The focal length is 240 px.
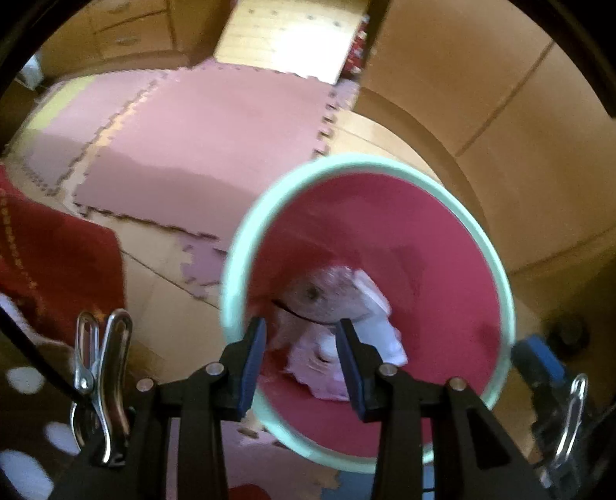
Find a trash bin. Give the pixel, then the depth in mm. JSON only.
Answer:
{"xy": [247, 238], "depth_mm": 143}

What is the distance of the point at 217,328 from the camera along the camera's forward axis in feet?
1.11

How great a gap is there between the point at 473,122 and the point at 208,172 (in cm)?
53.7

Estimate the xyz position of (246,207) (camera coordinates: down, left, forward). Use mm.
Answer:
(-75, 107, 399)

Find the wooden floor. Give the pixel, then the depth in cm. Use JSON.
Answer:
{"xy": [161, 277], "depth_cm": 34.4}

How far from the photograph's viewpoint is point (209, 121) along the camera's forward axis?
458 millimetres

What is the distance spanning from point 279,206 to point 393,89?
48.2cm

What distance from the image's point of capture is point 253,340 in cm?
9.6

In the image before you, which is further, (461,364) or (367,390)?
(461,364)

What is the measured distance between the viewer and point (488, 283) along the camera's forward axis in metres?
0.19

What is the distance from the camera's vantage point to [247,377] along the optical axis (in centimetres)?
7.6

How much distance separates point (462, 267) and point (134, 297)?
481mm

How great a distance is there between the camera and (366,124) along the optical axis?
550 mm

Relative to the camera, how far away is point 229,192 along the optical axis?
404mm

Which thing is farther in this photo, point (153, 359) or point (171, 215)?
point (171, 215)

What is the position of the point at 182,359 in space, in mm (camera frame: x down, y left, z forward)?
(173, 200, 309)

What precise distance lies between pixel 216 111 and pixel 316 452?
634 mm

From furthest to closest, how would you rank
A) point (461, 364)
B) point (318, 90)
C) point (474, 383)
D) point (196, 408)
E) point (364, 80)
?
point (318, 90)
point (364, 80)
point (461, 364)
point (474, 383)
point (196, 408)

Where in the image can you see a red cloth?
(57,254)

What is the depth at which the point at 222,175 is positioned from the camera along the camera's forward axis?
41.3cm
